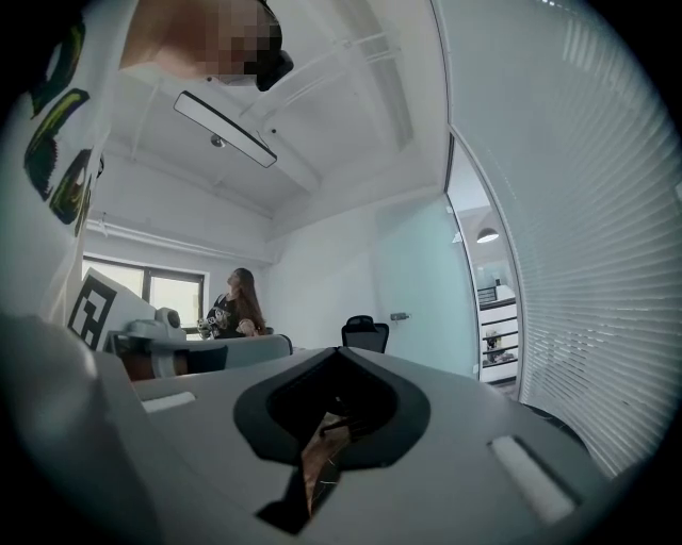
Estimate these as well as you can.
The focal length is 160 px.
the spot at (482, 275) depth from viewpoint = 198 cm.
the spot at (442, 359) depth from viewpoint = 144 cm.
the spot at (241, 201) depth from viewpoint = 257 cm.
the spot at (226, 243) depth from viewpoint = 227 cm.
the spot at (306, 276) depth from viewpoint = 242 cm.
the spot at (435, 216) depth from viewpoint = 170 cm.
